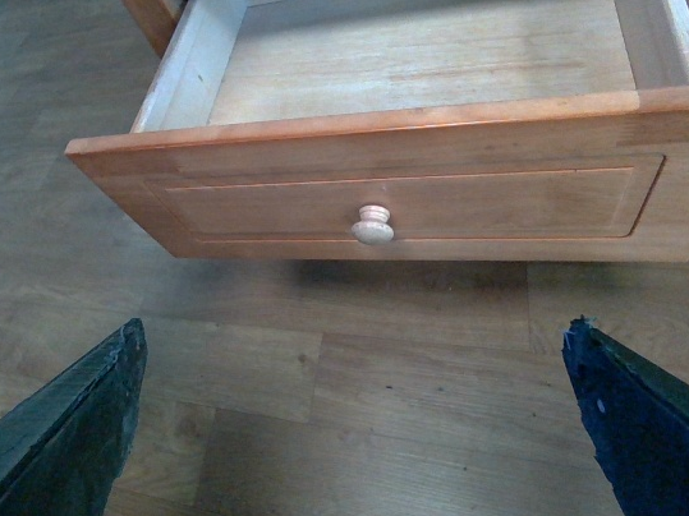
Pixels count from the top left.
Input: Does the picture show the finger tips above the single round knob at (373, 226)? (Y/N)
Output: N.
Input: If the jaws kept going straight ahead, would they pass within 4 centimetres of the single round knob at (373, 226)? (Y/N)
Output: N
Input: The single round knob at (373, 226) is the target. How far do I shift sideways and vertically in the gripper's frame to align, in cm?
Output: It's 3.3 centimetres to the right and 8.8 centimetres down.
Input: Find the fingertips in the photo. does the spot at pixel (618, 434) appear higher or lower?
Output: The spot at pixel (618, 434) is lower in the photo.
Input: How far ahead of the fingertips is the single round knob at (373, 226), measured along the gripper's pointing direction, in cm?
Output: 18.6 centimetres along the approach axis.
